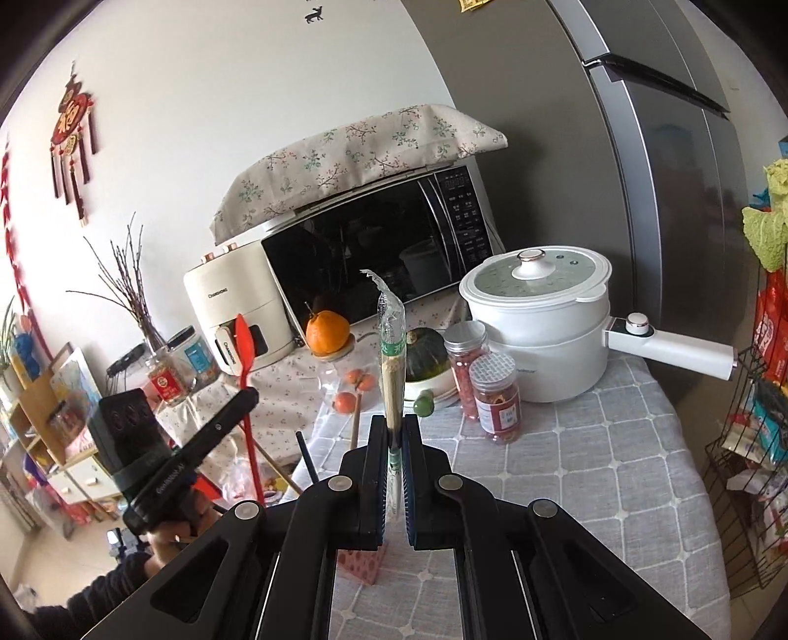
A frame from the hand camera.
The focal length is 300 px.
> Identify the squash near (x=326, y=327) and give its position relative to the camera as x, y, z in centimeters, using the axes x right, y down, z forward.
(-11.6, -3.1, 49.6)
